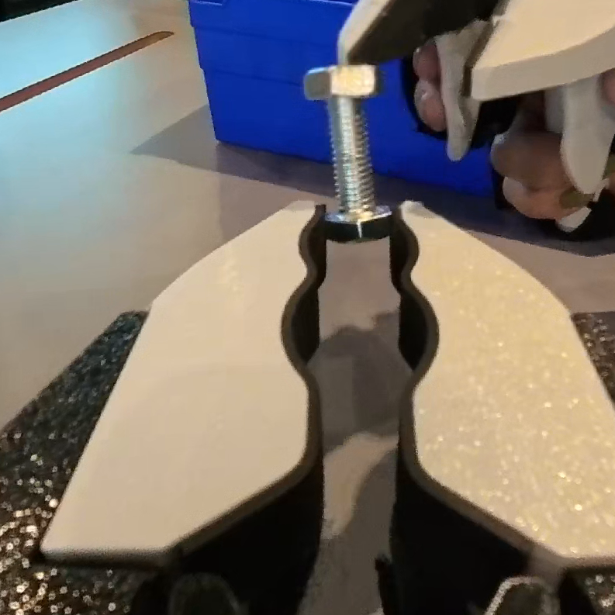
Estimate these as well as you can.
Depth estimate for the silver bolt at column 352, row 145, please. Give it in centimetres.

11.7 cm

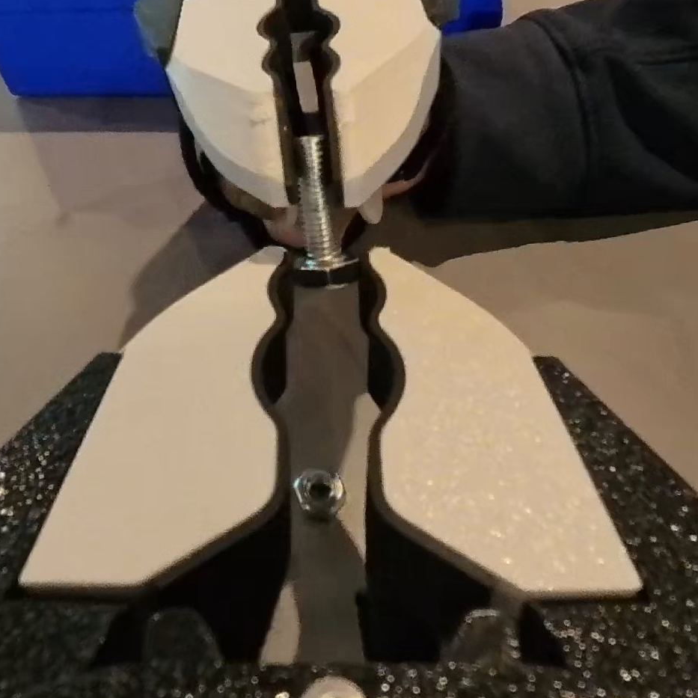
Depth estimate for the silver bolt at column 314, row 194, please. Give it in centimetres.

11.7 cm

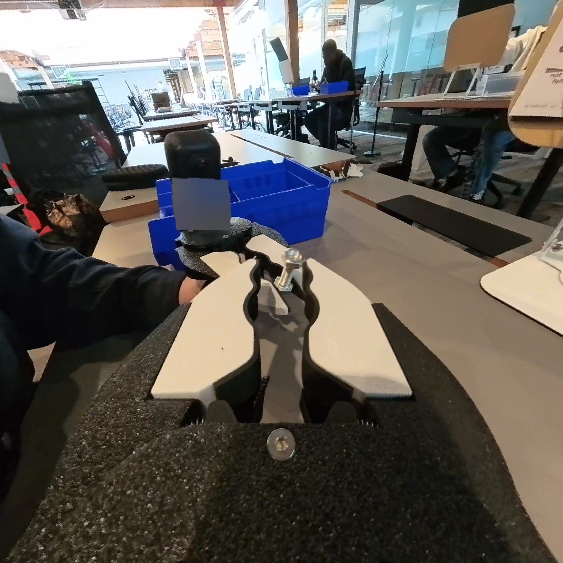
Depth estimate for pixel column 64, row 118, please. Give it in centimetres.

108.7 cm

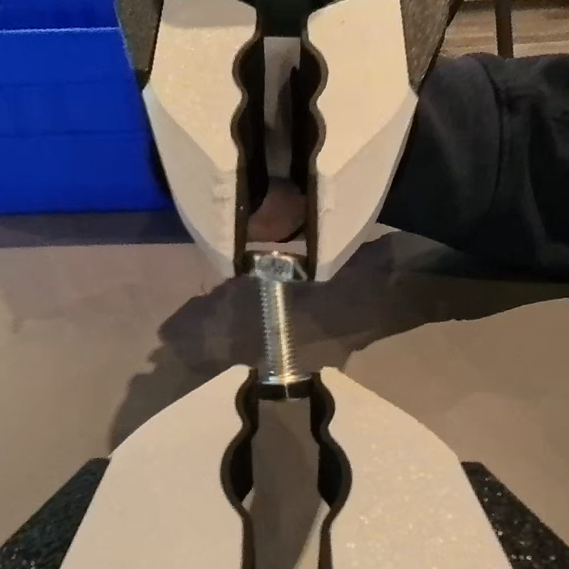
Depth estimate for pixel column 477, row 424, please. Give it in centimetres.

21.2 cm

